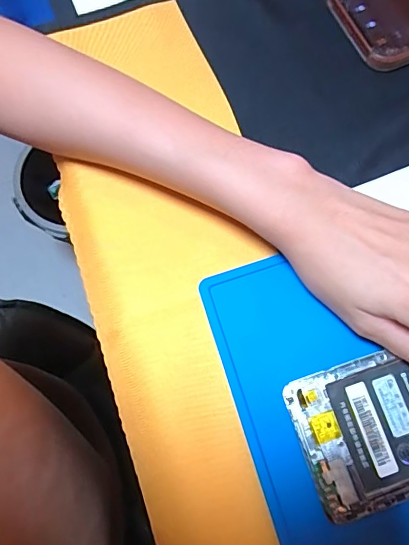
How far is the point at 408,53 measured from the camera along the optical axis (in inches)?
11.13

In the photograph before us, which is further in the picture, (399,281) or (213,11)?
(213,11)

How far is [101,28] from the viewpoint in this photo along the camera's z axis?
1.098 ft

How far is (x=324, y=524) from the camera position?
216 mm

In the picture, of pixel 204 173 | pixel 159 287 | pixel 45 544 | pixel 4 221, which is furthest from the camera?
pixel 4 221

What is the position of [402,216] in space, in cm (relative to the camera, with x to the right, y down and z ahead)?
(10.4, -2.9, 22.5)

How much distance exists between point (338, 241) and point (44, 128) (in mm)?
176

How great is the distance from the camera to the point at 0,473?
282 mm

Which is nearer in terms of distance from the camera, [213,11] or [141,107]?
[141,107]

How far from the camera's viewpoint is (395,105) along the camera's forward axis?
0.926 feet

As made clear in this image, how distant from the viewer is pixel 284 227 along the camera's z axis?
0.225 m

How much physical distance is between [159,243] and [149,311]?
42 mm

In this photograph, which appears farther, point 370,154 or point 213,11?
point 213,11

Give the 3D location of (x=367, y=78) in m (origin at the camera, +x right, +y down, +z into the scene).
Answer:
(0.109, -0.130, 0.290)

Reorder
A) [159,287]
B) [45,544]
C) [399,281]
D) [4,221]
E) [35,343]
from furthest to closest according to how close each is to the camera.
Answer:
[4,221]
[35,343]
[45,544]
[159,287]
[399,281]

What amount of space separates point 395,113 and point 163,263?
178 mm

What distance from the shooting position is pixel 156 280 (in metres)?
0.271

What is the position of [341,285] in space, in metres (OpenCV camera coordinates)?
(0.069, 0.006, 0.217)

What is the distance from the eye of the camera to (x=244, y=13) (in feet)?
1.054

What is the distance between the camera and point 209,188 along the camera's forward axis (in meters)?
0.238

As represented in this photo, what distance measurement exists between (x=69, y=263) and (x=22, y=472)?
111.3cm

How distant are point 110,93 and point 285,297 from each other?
150 millimetres

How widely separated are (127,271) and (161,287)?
0.025m
